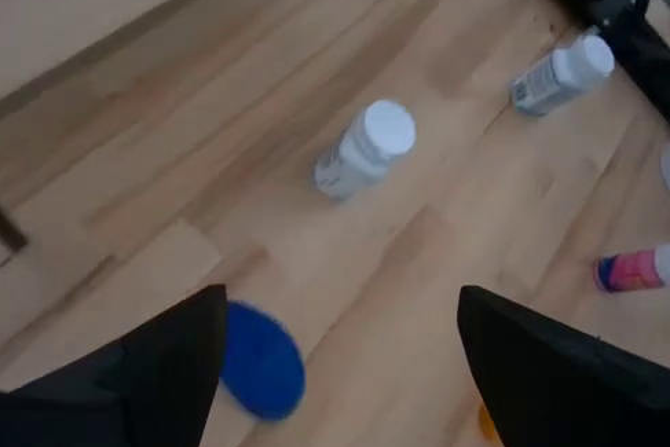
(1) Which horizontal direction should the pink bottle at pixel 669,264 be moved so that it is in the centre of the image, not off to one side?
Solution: left
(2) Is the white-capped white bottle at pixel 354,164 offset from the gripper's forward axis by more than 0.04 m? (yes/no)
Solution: no
